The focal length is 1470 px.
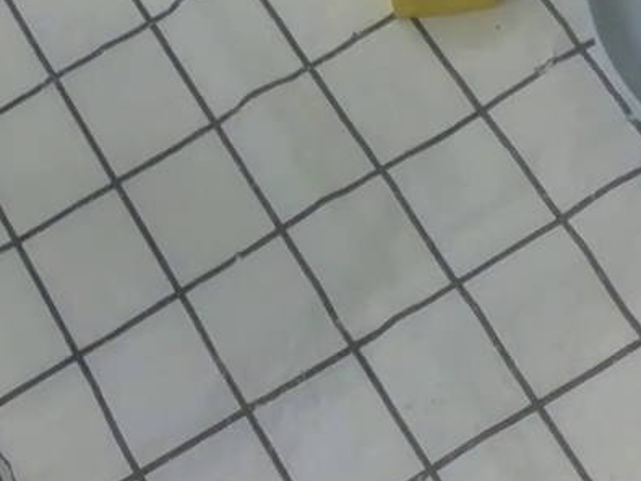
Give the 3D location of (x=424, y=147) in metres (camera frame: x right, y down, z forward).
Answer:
(0.035, -0.031, 0.498)

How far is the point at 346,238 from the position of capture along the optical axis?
0.489 meters

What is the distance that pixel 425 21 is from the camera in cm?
51.5

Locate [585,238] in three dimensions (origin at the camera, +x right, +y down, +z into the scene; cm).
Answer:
(8.5, -0.1, 47.8)

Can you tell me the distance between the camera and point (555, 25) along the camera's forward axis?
50.6 centimetres

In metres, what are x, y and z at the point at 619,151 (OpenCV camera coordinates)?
(0.098, -0.029, 0.486)

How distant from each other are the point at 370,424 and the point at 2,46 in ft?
0.644

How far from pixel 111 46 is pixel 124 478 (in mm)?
157

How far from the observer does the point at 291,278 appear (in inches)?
19.15

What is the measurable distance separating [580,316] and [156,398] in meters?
0.139

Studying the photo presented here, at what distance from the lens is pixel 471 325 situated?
1.552ft

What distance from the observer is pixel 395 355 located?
47.3 centimetres

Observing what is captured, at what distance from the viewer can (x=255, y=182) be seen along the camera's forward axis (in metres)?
0.501

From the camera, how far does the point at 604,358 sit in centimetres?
46.3

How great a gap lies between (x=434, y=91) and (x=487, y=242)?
58mm

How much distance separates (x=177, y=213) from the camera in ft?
1.643
